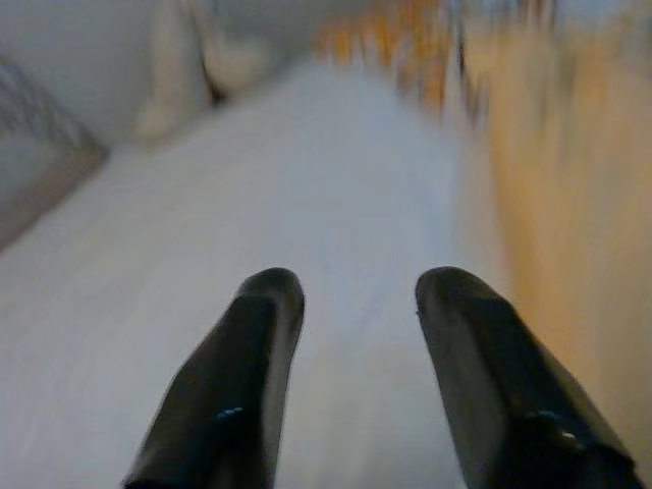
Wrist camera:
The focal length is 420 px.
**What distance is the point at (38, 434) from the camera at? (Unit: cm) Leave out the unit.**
33.5

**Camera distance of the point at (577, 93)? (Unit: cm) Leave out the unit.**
27.7

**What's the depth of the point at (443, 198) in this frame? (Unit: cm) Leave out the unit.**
34.5

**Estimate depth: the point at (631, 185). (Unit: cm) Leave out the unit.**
19.7

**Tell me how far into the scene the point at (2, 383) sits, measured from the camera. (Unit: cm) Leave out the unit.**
42.7

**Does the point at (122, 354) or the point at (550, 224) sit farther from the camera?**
point at (122, 354)

